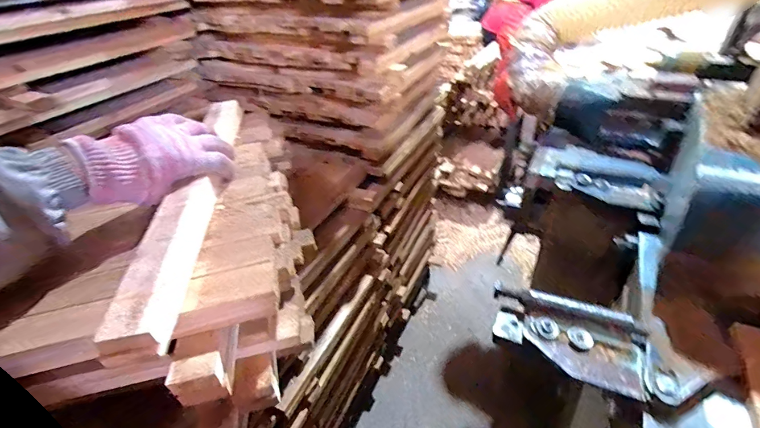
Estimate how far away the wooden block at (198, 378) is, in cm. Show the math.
Edge pixels: (167, 388), (227, 373)
Real size ≈ 5.4 cm
Size in the image = √((227 − 167)² + (388 − 373)²) = 62 px
Focal length ≈ 370 px
Depth = focal length × real size ÷ size in the image = 370 × 5.4 ÷ 62 = 32.2 cm
